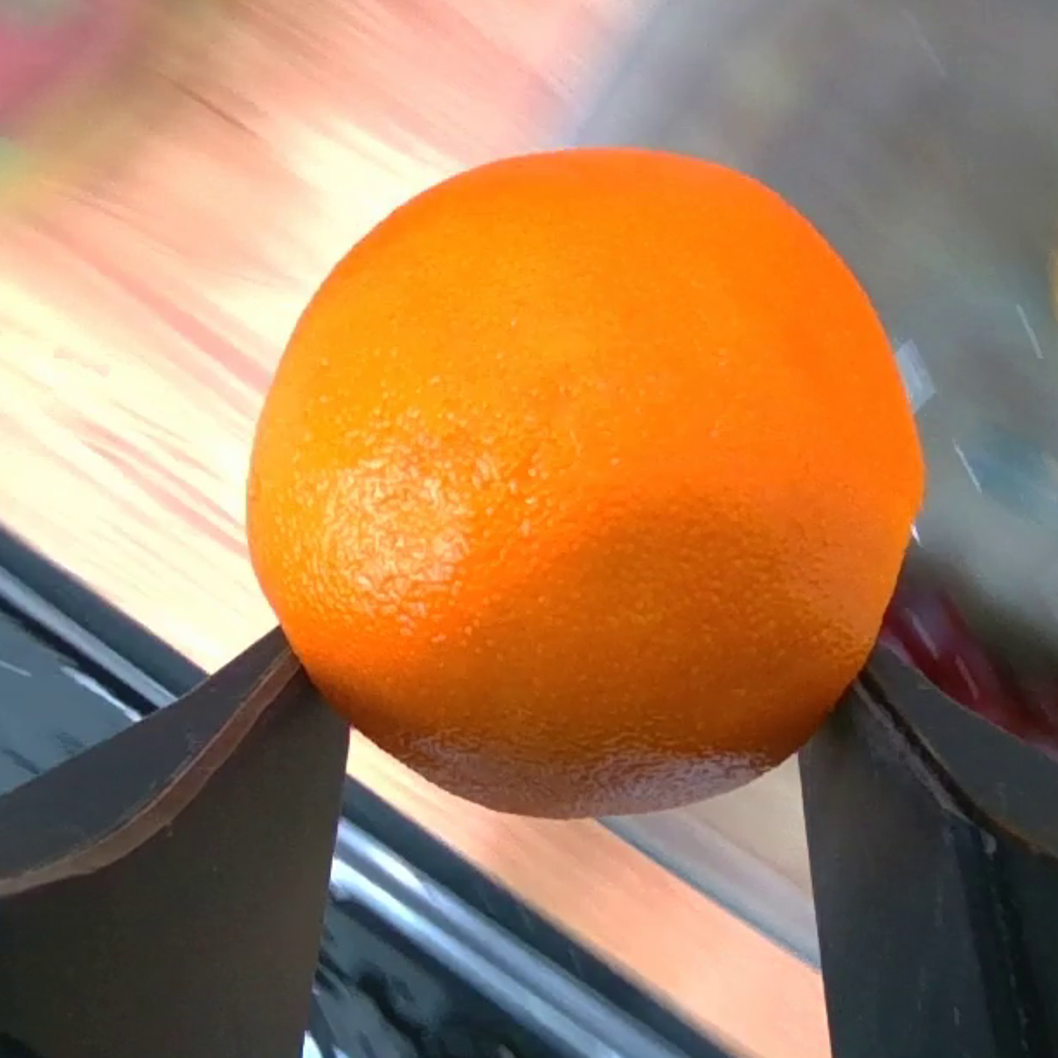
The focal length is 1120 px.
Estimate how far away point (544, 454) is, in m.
0.096
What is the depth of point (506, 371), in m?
0.096
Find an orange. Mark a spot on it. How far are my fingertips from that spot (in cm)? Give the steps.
Where the fingertips would meet: pixel (561, 636), depth ≈ 14.9 cm
Orange: pixel (587, 475), depth ≈ 9.5 cm
Forward = object depth − fingertip depth = 9.5 − 14.9 = -5.4 cm
Right of the fingertips ≈ 0.2 cm
Down from the fingertips ≈ -2.0 cm
Total distance = √(forward² + right² + down²) = √((-5.4)² + 0.2² + (-2.0)²) = 5.8 cm
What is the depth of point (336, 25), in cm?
35.5
